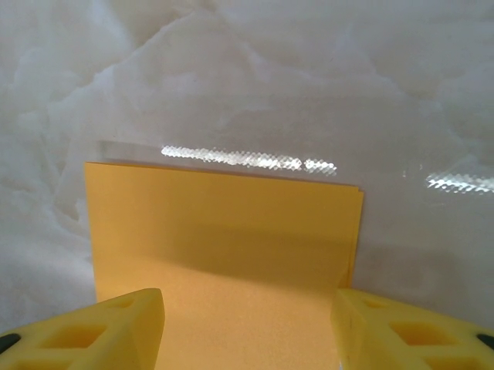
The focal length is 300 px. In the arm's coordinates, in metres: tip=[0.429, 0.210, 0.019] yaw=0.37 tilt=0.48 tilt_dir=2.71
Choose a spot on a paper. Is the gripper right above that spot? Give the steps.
Paper: at (225, 223)
Spot straight below the gripper: (260, 287)
Gap right in the image ≈ -0.012 m
Gap up in the image ≈ 0.022 m
Image right, in the arm's axes = (cos(yaw), sin(yaw)) = (cos(0.37), sin(0.37)) = (0.932, 0.362)
Image up, in the arm's axes = (-sin(yaw), cos(yaw)) = (-0.362, 0.932)
Move = gap right * image right + gap up * image up = -0.012 * (0.932, 0.362) + 0.022 * (-0.362, 0.932) = (-0.019, 0.016) m
Goal = tip + move = (0.429, 0.210) + (-0.019, 0.016) = (0.410, 0.226) m
Length of the move = sqrt((-0.019)^2 + 0.016^2) = 0.025 m
Lined up (within 0.02 m)? 0.025 >= 0.02, so no
